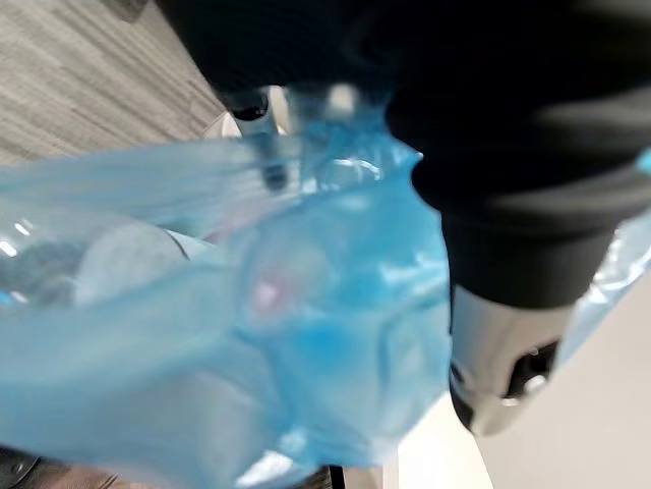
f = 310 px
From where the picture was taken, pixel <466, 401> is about 78 mm away.
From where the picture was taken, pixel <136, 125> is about 940 mm away.
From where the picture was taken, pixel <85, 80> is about 839 mm away.
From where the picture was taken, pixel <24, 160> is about 638 mm away.
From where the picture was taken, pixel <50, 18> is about 808 mm away.
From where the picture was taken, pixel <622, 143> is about 40 mm away.
